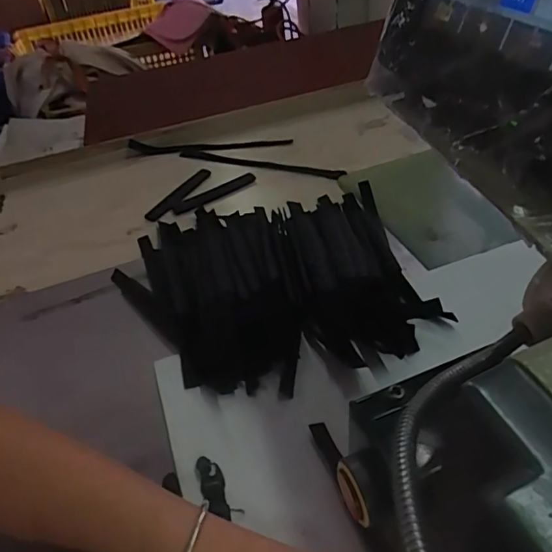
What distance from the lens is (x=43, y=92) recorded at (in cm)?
166.8

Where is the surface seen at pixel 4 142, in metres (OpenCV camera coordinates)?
(-0.687, -0.338, 1.321)

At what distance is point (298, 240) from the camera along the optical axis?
0.54 m

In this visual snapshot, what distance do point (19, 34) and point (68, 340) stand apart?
79.10 inches

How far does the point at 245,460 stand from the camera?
1.213 ft

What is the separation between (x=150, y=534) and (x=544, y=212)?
24.5cm

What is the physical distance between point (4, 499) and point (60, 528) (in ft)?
0.12

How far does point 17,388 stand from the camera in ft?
1.43

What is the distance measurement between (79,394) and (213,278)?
151 mm

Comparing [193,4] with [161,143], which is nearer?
[161,143]

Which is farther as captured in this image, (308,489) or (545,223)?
(308,489)

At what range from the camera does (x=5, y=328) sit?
0.49 meters

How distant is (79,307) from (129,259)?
81mm

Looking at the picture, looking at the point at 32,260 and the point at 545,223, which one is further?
the point at 32,260

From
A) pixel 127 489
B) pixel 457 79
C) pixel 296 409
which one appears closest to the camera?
pixel 457 79

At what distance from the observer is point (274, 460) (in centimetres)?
36.8

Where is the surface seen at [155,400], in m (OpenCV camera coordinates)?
(-0.096, 0.099, 0.418)

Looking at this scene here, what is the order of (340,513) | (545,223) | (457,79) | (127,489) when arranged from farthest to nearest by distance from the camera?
1. (340,513)
2. (127,489)
3. (457,79)
4. (545,223)

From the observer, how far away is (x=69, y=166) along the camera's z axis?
0.69 m

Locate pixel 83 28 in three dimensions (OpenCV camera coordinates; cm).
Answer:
(-89.1, -114.8, 239.1)

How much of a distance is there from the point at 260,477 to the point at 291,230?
27.5 cm

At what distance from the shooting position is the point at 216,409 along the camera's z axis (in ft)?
1.33

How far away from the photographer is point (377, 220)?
56.3 centimetres
